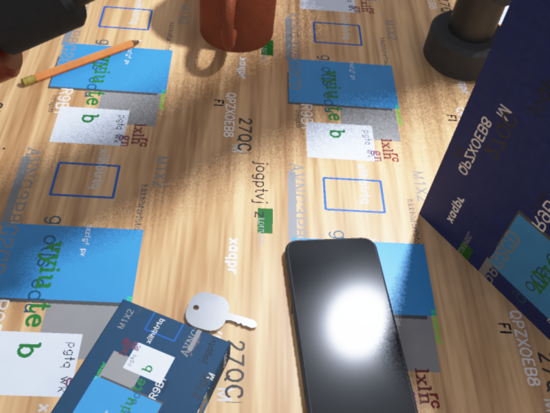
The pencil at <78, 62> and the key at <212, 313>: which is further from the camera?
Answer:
The pencil.
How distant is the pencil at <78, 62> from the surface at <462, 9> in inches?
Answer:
13.8 inches.
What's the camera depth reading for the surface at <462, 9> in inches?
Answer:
22.3 inches.
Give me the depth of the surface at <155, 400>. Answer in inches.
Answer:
14.2 inches.
